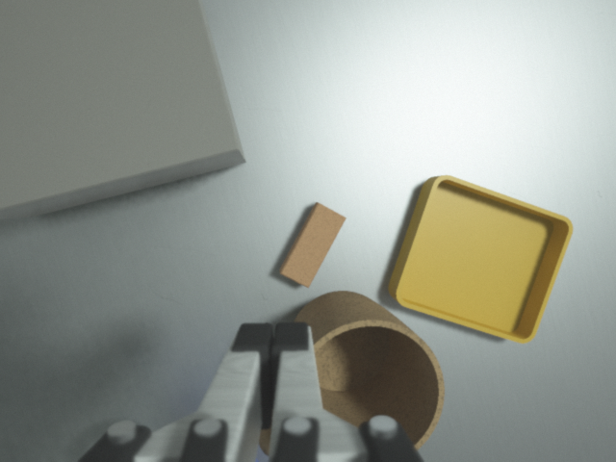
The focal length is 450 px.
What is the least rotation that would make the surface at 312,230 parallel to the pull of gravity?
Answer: 89 degrees
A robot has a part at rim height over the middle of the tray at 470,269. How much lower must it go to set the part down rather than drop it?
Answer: 16 mm
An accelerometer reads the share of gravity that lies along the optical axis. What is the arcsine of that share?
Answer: 83 degrees
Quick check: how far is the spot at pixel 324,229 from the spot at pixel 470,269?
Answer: 106 mm
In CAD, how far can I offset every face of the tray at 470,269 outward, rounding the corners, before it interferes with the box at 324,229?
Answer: 45 mm
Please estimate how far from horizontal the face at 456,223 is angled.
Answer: 0 degrees
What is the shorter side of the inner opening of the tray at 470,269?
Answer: 82 mm
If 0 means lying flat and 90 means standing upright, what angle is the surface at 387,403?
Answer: 88 degrees
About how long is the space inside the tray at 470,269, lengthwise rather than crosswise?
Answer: 94 mm
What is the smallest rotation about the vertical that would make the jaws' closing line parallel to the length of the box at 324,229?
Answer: 61 degrees
